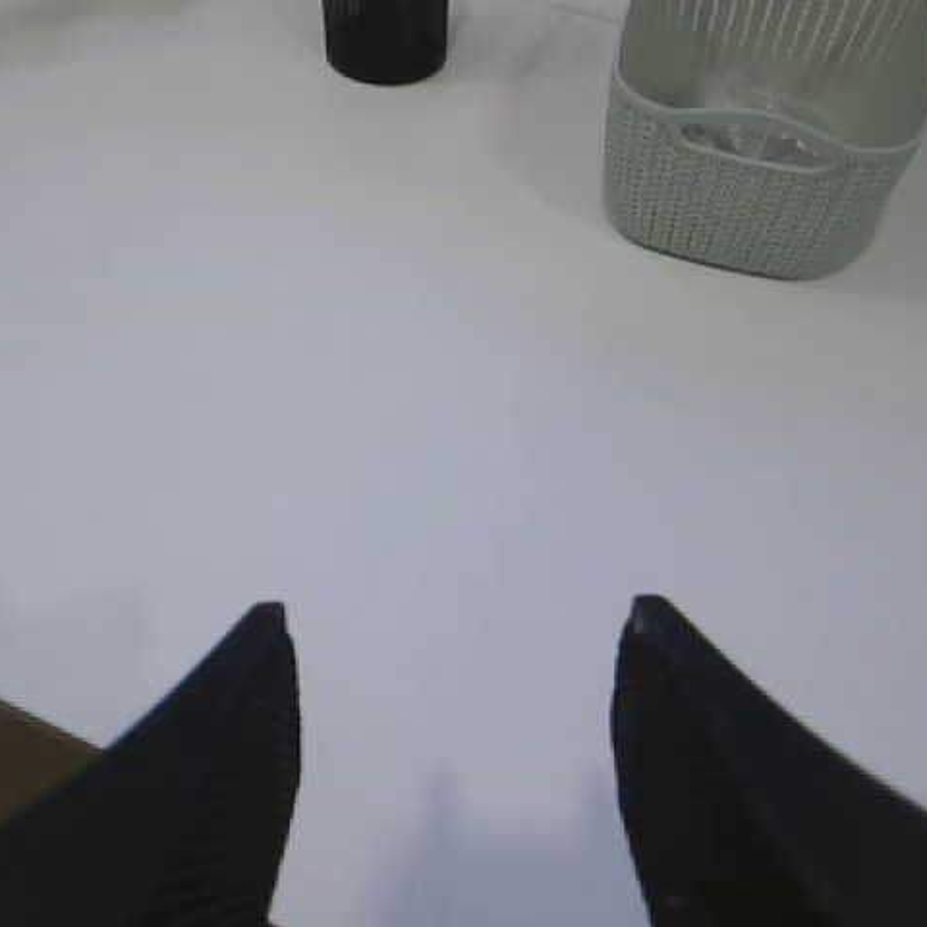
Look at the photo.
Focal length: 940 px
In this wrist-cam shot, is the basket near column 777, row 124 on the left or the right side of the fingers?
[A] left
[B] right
B
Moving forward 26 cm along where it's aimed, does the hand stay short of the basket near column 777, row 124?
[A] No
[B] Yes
B
